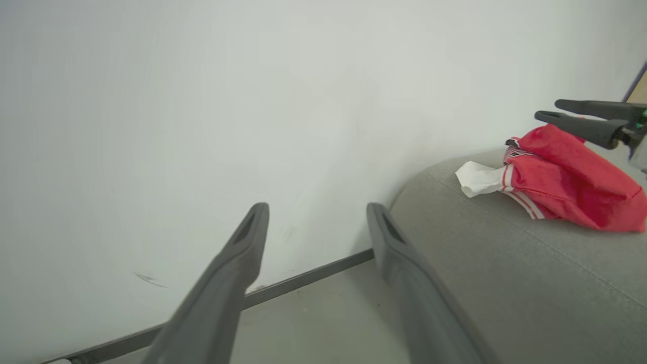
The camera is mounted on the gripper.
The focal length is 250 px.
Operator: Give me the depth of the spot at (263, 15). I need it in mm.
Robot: 312
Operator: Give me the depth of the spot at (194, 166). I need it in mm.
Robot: 364
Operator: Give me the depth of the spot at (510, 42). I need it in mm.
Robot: 559
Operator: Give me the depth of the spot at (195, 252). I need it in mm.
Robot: 438
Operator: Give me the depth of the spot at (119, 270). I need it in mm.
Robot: 383
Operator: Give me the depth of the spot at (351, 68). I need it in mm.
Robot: 407
